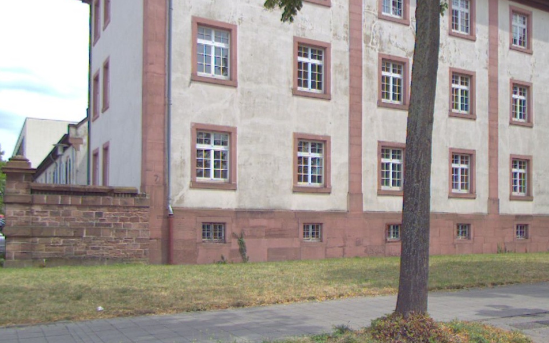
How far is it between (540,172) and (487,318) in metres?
21.1

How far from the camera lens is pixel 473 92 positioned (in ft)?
80.9

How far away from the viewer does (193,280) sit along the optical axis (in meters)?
11.1

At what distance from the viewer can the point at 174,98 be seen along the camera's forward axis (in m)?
18.3

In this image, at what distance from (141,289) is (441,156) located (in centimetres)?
1653

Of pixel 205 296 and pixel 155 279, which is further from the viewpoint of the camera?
pixel 155 279

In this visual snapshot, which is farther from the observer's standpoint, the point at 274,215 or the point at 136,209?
the point at 274,215

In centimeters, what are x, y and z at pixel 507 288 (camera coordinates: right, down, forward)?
(469, 226, 1106)

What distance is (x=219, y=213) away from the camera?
18706mm

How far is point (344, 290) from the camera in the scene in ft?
34.4

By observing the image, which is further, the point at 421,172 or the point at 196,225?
the point at 196,225

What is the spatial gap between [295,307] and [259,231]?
10.6 m

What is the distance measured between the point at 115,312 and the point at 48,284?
2.67m

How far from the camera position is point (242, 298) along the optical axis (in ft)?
31.2

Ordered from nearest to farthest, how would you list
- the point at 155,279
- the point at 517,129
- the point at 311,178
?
the point at 155,279 → the point at 311,178 → the point at 517,129

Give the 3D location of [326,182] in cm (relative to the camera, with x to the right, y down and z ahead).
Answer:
(193, 40, 2081)

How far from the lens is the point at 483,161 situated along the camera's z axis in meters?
24.7

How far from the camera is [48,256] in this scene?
52.6ft

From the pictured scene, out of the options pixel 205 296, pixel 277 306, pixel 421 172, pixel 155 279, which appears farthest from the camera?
pixel 155 279

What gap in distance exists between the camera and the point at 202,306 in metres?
8.82

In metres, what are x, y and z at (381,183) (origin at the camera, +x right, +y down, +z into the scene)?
(4.21, 0.44, 22.17)

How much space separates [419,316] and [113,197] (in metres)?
12.3

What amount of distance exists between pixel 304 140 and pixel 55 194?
38.3 ft
